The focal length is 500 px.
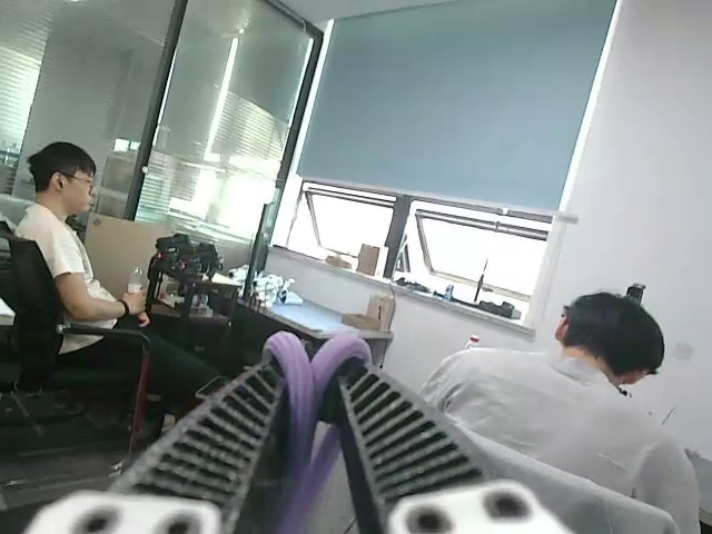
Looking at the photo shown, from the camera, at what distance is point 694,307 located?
5.933 feet

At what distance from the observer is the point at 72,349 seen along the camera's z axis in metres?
1.812

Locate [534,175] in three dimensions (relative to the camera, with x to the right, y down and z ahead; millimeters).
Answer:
(841, -394, 2289)

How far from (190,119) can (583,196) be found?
2.263m

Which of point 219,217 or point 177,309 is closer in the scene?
point 177,309

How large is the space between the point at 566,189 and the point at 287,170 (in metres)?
1.900

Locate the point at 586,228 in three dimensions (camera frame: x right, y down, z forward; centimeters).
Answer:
(98.9, -14.0, 210.3)

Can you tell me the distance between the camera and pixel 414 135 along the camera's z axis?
2.786 metres

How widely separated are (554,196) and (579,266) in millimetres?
331

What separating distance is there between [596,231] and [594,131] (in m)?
0.435

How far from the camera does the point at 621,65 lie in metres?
2.116

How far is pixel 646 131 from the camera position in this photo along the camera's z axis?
6.603 ft

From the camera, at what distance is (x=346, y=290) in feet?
9.714

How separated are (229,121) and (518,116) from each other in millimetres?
1805

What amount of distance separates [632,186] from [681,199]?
181mm

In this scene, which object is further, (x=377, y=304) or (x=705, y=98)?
(x=377, y=304)

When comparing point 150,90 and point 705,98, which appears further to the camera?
point 150,90

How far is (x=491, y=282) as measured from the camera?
97.93 inches

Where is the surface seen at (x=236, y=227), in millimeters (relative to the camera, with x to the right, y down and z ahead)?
(-749, -230, 3341)

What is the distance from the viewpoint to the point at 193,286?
2.162m

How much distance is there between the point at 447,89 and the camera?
105.48 inches
